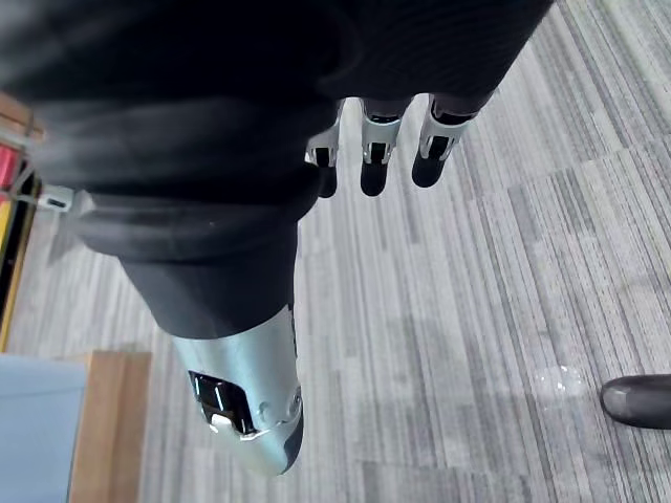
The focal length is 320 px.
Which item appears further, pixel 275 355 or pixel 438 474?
pixel 438 474

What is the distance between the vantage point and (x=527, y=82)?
24.70 inches

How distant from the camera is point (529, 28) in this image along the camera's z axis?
62 mm

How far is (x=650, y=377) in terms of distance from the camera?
1.455 ft

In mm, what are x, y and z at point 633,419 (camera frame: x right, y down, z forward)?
(428, 218, 437)

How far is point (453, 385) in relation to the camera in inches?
22.77

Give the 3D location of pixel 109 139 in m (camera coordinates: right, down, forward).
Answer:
(-0.030, -0.017, 0.043)

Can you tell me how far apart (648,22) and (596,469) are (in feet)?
2.503

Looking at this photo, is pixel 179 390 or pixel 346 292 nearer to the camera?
pixel 346 292

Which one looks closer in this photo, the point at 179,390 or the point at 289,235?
the point at 289,235

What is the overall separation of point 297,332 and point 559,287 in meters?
0.561

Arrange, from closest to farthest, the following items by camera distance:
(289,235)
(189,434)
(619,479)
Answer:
(289,235) → (619,479) → (189,434)

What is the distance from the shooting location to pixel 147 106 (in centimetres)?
4.2

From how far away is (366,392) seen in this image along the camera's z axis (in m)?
0.667

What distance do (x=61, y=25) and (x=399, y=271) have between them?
0.679m

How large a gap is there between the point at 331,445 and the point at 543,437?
1.312 feet

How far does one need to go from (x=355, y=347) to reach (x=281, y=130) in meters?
0.690

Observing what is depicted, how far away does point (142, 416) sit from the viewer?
110.2 cm

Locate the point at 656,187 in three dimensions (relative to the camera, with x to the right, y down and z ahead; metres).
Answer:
(0.517, -0.123, 0.492)

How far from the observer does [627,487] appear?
430 mm

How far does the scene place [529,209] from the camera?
57.8 centimetres

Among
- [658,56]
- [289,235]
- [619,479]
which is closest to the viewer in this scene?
[289,235]

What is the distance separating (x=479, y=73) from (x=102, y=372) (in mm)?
1295
